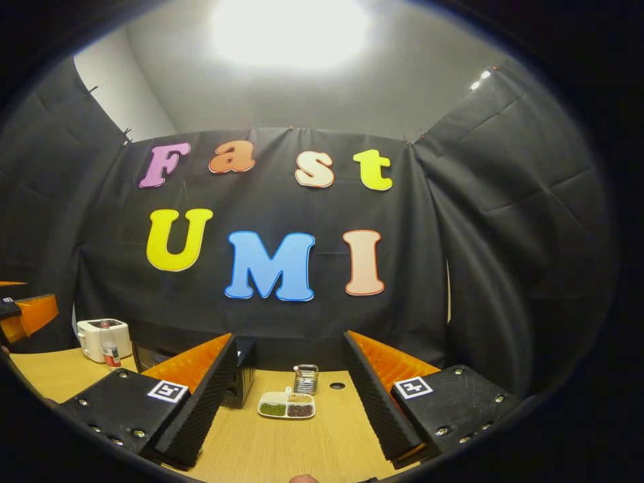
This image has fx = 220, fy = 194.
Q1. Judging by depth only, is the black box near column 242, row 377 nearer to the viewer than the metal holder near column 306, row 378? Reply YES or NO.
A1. YES

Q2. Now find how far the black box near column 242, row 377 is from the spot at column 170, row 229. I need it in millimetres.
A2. About 759 mm apart.

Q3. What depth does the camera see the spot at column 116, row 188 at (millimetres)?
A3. It's about 780 mm away.

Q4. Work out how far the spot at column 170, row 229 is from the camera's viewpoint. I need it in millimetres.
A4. About 782 mm from the camera.

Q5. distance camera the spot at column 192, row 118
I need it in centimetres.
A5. 194.7 cm.

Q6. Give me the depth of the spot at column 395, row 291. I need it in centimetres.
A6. Depth: 82.8 cm.

